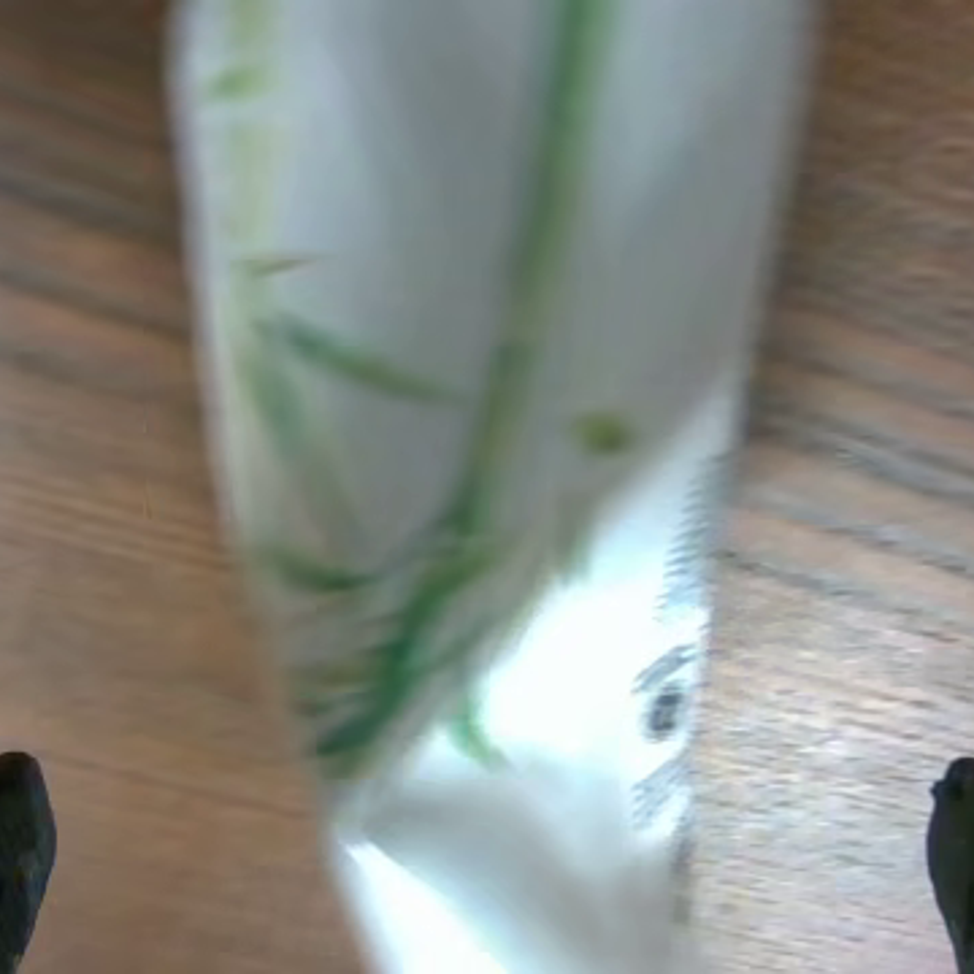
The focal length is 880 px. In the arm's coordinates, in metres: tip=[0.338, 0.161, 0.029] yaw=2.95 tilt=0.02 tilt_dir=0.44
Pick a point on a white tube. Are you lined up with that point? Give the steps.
White tube: at (485, 171)
Going straight down, the gripper lands at: (486, 646)
Gap right in the image ≈ 0.000 m
Gap up in the image ≈ 0.062 m
Image right, in the arm's axes = (cos(yaw), sin(yaw)) = (cos(2.95), sin(2.95)) = (-0.982, 0.190)
Image up, in the arm's axes = (-sin(yaw), cos(yaw)) = (-0.190, -0.982)
Move = gap right × image right + gap up × image up = 0.000 × (-0.982, 0.190) + 0.062 × (-0.190, -0.982) = (-0.012, -0.061) m
Target = tip + move = (0.338, 0.161) + (-0.012, -0.061) = (0.326, 0.100) m
Length of the move = √((-0.012)² + (-0.061)²) = 0.062 m
Lined up (within 0.02 m)? 0.062 ≥ 0.02, so no
